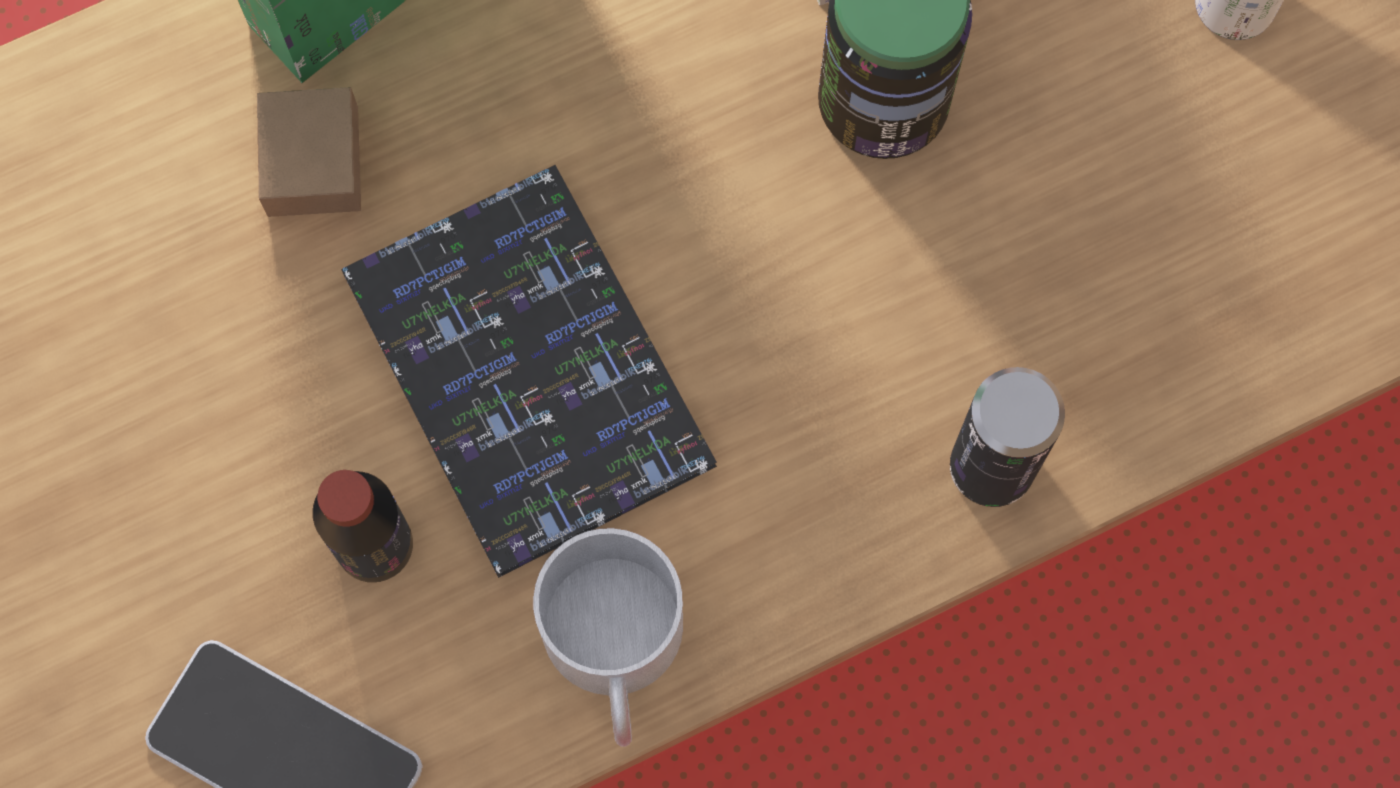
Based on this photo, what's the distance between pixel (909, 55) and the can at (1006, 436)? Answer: 0.23 metres.
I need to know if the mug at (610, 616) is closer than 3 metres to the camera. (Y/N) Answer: Y.
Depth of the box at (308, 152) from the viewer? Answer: 1.52 metres.
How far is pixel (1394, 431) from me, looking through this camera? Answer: 2.14 metres.
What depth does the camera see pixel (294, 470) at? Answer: 1.50 metres.
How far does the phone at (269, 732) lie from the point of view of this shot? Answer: 1.44 metres.
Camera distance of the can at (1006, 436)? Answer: 1.36 metres.
